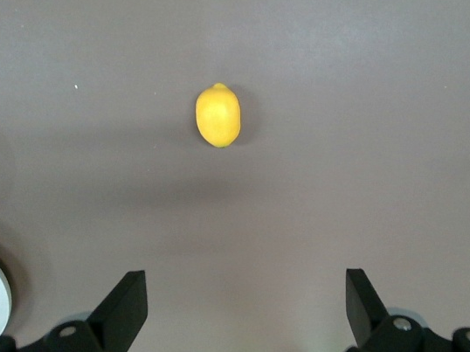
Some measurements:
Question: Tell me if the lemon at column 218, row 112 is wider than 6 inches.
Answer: No

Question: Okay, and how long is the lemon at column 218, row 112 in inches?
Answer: 3.6 inches

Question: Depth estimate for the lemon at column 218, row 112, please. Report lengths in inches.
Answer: 18.3 inches

